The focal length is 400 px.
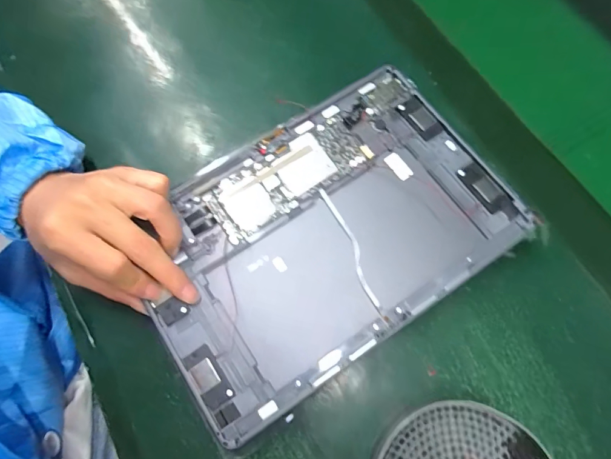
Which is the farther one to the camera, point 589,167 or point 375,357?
point 589,167

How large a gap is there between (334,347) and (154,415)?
132 mm

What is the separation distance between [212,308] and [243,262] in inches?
1.47

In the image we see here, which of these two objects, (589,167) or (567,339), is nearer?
(567,339)

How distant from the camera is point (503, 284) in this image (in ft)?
0.973

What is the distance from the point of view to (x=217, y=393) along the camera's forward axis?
24.7 centimetres

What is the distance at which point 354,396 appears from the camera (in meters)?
0.272

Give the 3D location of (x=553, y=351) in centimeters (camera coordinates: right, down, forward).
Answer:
(17.3, 8.5, 28.6)

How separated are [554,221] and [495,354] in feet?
0.367

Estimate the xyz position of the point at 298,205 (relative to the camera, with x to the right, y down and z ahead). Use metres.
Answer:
(-0.005, -0.017, 0.289)

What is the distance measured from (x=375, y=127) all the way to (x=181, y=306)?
19.5 centimetres

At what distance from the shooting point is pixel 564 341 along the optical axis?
0.946ft

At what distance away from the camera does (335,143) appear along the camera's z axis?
0.305 m

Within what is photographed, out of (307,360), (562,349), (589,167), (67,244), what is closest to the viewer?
(67,244)

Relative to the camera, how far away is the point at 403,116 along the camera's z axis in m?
0.313

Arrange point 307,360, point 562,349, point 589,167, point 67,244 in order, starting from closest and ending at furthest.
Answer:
point 67,244
point 307,360
point 562,349
point 589,167

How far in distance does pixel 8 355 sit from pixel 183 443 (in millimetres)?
165

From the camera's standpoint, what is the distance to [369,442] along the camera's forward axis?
0.265m

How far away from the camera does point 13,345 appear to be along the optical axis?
0.309 metres

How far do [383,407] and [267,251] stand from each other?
131 mm

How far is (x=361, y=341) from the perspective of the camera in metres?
0.261

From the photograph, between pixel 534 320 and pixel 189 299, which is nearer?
pixel 189 299

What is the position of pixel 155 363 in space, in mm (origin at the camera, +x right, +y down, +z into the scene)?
(-106, 95, 277)
